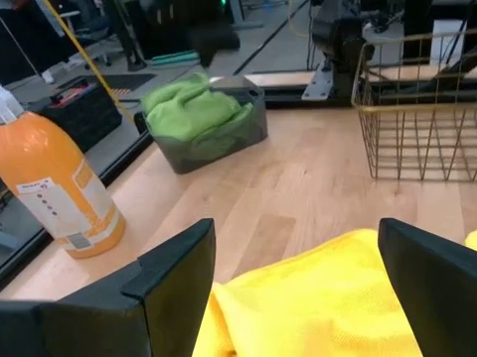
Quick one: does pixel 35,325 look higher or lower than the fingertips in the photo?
lower

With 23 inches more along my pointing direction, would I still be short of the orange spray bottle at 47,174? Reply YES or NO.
NO

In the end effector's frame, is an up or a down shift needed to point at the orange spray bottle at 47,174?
down

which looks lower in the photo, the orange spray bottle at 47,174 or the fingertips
the fingertips

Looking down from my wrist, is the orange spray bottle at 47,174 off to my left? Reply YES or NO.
YES

